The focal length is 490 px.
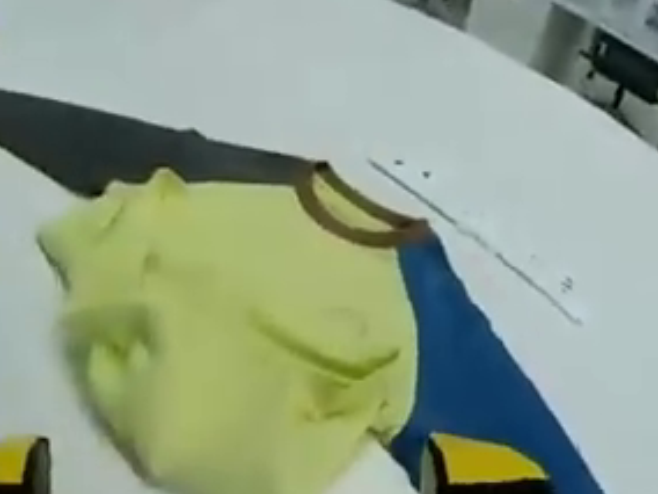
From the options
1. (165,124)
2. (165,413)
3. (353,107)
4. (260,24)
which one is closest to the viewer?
(165,413)

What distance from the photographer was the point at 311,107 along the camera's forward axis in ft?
1.983

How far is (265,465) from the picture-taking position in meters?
0.271

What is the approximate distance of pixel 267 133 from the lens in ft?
1.785

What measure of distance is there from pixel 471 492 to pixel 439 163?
0.516 meters

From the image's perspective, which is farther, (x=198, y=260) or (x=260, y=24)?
(x=260, y=24)

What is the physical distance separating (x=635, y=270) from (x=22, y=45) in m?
0.931

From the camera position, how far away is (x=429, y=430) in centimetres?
32.0

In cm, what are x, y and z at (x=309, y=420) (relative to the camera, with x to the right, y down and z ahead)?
(-1.0, 10.9, 29.5)

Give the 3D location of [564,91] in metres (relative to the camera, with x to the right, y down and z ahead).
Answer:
(0.488, -0.301, 0.879)

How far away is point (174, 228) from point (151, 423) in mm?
191

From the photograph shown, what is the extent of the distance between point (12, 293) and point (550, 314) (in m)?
0.468

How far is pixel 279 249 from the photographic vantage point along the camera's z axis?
41.3 cm

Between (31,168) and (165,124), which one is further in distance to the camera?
(165,124)

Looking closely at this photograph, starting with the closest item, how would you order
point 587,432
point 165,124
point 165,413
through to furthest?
point 165,413
point 587,432
point 165,124

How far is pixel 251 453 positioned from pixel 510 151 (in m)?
0.530

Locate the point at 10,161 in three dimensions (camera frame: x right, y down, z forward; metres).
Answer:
(-0.328, -0.089, 0.427)

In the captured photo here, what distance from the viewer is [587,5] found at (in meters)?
1.913

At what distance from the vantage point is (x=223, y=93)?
0.592m

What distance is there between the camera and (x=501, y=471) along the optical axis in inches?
3.60

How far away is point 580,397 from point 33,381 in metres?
0.427

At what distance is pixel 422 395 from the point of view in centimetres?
33.8
